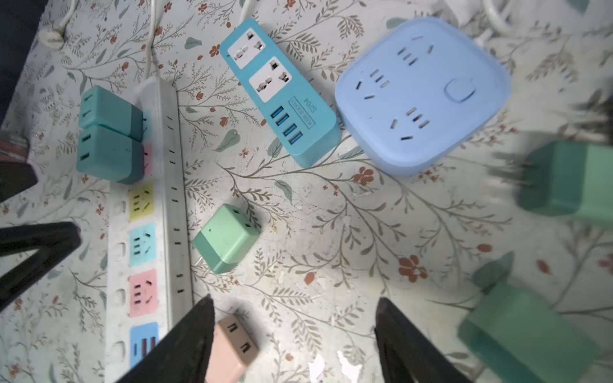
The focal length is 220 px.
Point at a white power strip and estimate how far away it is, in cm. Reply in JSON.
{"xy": [154, 94], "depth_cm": 25.2}
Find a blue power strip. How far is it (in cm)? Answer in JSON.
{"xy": [301, 118], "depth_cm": 18.3}
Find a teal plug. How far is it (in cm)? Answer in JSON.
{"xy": [107, 110], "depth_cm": 21.2}
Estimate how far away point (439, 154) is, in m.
0.146
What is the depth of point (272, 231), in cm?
20.4
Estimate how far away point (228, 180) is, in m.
0.231
